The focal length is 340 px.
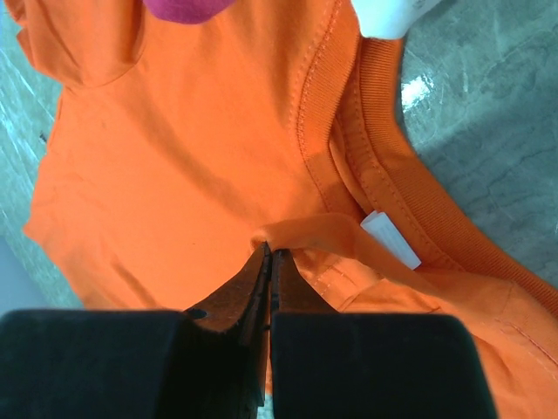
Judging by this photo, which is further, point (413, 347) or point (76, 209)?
point (76, 209)

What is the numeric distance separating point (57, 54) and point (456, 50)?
0.252 metres

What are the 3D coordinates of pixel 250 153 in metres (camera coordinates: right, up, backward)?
(-0.020, 0.032, -0.198)

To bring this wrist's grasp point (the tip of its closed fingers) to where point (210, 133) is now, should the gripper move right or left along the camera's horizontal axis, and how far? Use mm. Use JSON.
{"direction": "left", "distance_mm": 42}

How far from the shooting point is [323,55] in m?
0.139

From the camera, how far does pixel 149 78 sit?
0.222 m

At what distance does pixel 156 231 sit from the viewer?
0.309m

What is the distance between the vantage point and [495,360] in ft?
0.513

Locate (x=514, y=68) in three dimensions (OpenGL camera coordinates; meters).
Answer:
(0.078, 0.047, -0.115)

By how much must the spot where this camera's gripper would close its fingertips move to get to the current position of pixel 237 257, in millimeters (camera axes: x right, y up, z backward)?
(-30, -17, -101)

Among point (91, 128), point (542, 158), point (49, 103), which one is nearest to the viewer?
point (542, 158)

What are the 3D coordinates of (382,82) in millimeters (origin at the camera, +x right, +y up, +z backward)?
(39, 51, -140)

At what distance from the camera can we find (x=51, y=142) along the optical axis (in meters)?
0.359

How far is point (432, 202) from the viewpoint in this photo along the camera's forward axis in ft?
0.483

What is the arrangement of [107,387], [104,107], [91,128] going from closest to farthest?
[107,387]
[104,107]
[91,128]

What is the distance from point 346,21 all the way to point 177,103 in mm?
131

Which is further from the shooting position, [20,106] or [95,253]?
[95,253]

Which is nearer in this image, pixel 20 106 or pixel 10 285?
pixel 20 106

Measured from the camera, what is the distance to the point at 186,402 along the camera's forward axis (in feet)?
0.120

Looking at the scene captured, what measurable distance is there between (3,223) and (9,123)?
357 millimetres

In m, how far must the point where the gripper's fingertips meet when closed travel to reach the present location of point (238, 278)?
0.049

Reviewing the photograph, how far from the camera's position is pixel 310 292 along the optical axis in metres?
0.090

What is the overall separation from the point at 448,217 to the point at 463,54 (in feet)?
0.211

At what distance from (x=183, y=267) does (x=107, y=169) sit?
11.5cm

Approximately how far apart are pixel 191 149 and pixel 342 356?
0.217 m

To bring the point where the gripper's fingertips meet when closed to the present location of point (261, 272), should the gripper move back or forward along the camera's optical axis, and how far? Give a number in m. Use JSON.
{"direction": "back", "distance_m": 0.042}

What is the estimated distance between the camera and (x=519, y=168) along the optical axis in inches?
4.96
